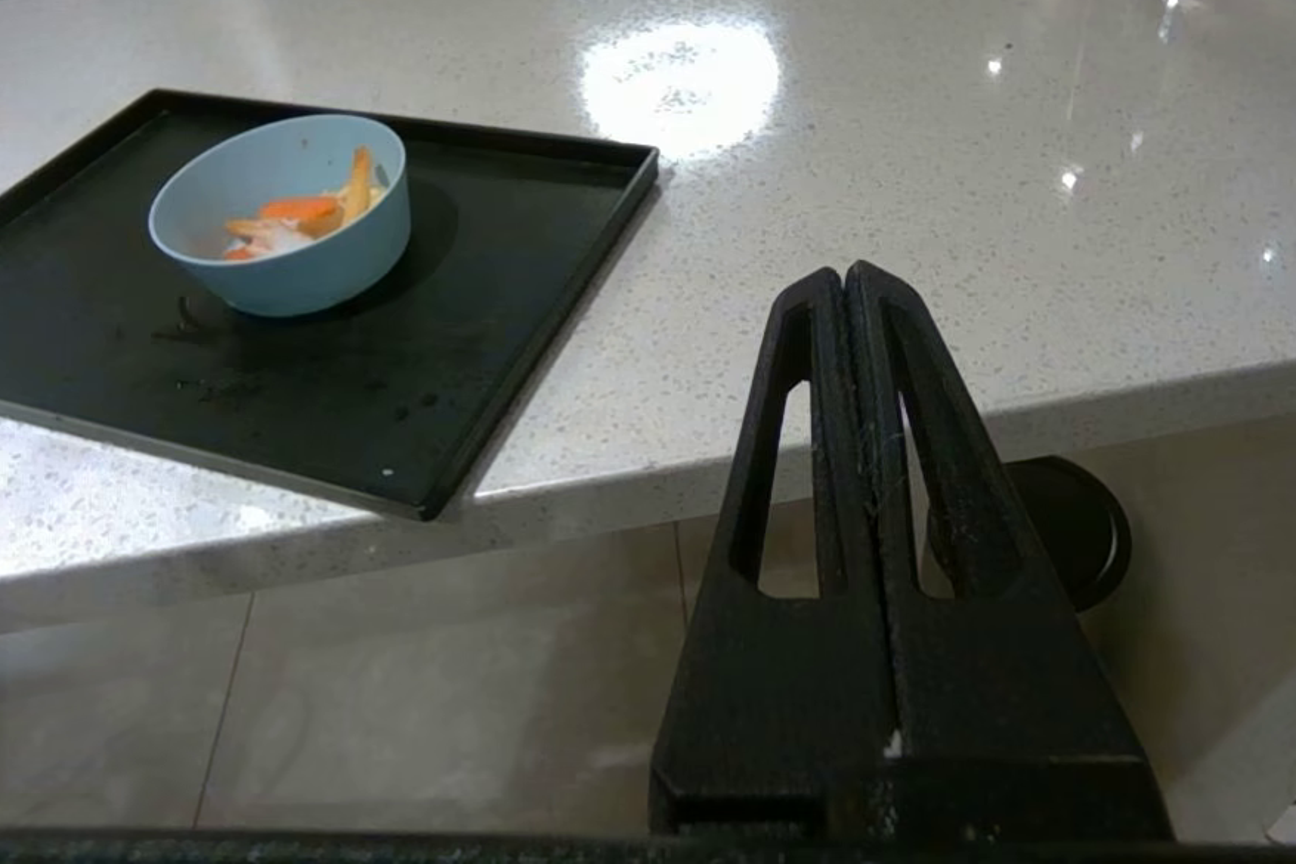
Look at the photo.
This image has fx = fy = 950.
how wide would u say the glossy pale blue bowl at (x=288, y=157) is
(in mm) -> 115 millimetres
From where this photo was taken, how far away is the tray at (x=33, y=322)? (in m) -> 0.479 metres
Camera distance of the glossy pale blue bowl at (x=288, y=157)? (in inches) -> 19.9 inches
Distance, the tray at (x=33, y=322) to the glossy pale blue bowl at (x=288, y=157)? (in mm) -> 150 millimetres
